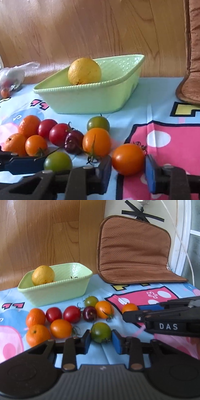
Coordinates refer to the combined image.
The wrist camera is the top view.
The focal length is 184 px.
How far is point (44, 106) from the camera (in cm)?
33.9
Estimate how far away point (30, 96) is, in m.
0.420
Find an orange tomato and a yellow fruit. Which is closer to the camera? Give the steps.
Orange tomato: pixel (128, 159), depth ≈ 13.6 cm
Yellow fruit: pixel (84, 71), depth ≈ 31.9 cm
Depths: 13.6 < 31.9
Answer: orange tomato
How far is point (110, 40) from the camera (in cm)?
41.3
